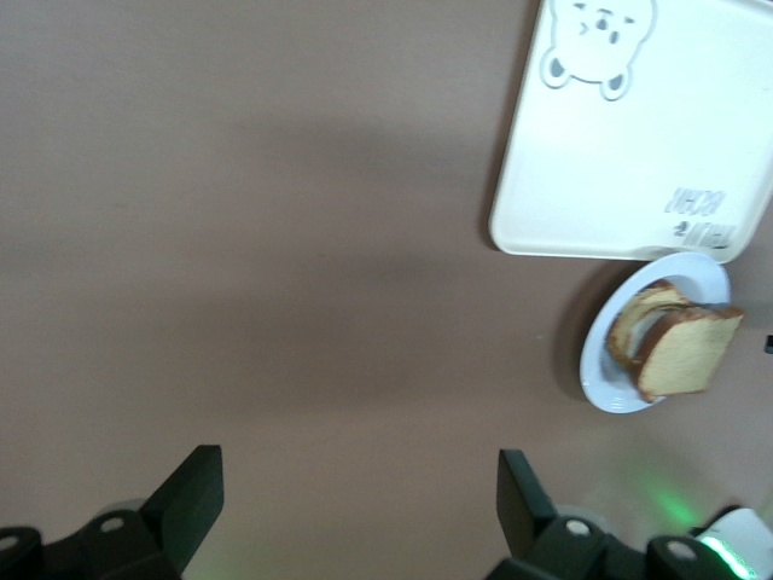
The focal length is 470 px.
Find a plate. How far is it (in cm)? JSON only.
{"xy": [693, 272], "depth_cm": 54.0}
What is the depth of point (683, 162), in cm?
50.3
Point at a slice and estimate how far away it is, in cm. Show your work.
Location: (680, 353)
Endpoints: (657, 396), (703, 309)
Apparent size = sqrt((703 - 657)^2 + (396 - 309)^2) = 98 px
Actual size: about 11.5 cm
Depth = focal length * actual size / apparent size = 470 * 11.5 / 98 = 55.2 cm
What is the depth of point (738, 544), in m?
0.854
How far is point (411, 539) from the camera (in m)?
0.607
